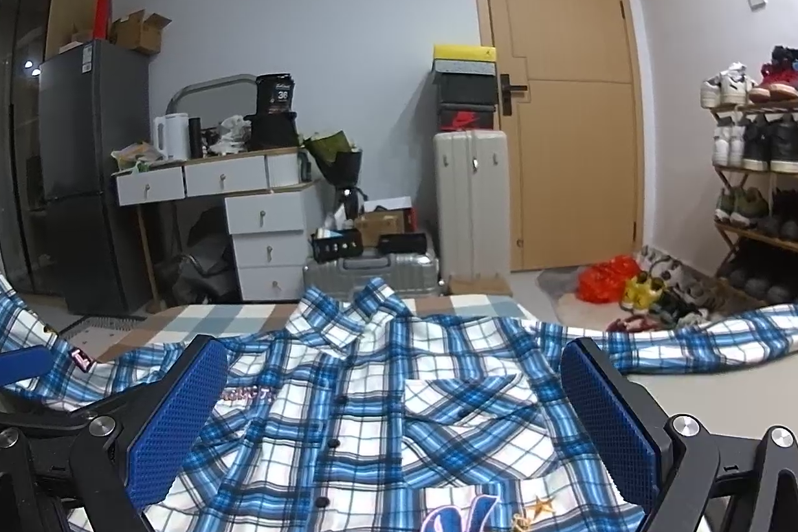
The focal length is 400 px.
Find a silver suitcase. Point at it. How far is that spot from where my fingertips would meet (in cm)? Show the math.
Where the fingertips would meet: pixel (402, 332), depth ≈ 12.9 cm
Silver suitcase: pixel (411, 274), depth ≈ 131.4 cm
Ahead = object depth − fingertip depth = 131.4 − 12.9 = 118.5 cm
Right of the fingertips ≈ 3.9 cm
Down from the fingertips ≈ 13.6 cm
Straight-line distance = √(ahead² + right² + down²) = √(118.5² + 3.9² + 13.6²) = 119.3 cm
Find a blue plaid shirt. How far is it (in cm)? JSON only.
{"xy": [382, 461], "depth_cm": 30.5}
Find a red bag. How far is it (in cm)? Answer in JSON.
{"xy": [602, 283], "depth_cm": 154.4}
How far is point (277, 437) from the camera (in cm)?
32.9
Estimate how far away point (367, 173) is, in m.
1.958
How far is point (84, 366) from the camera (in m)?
0.338
